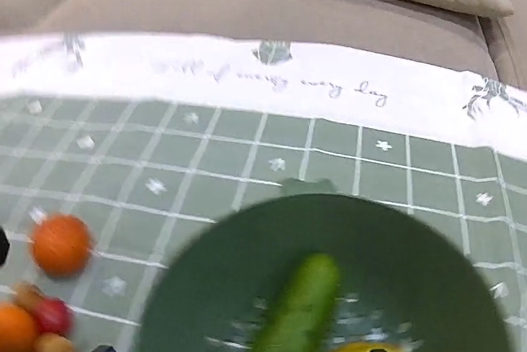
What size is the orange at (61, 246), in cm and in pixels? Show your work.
Actual size ~ 4.6 cm
Edges: (61, 214), (61, 277)
Size in the image = 277 - 214 = 63 px
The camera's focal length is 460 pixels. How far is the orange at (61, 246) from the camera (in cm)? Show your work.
Distance from the camera = focal length * actual size / size in the image = 460 * 4.6 / 63 = 33.6 cm
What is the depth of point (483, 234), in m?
0.353
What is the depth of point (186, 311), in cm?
26.6
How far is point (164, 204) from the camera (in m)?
0.382
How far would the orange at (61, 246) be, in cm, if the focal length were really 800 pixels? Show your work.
Distance from the camera = focal length * actual size / size in the image = 800 * 4.6 / 63 = 58.4 cm
